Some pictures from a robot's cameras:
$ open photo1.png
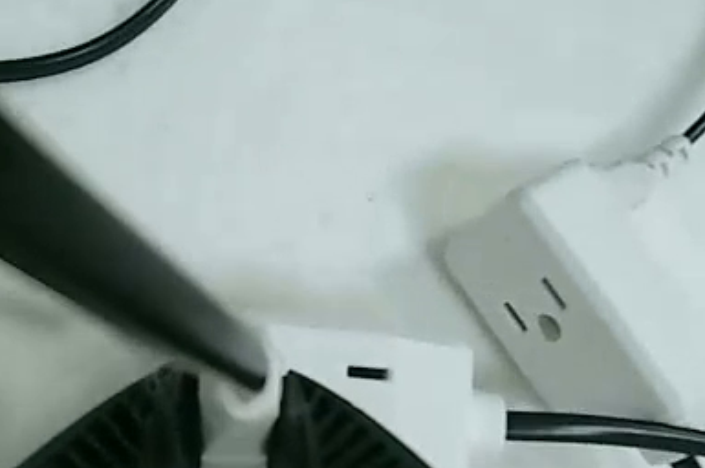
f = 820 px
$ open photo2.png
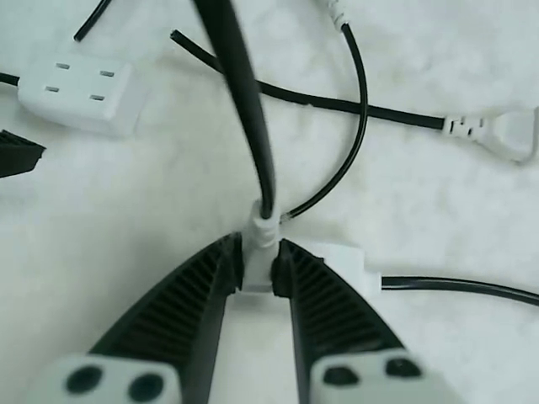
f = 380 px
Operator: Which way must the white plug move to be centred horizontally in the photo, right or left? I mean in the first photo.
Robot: Left.
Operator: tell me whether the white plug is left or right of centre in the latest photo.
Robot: Left.
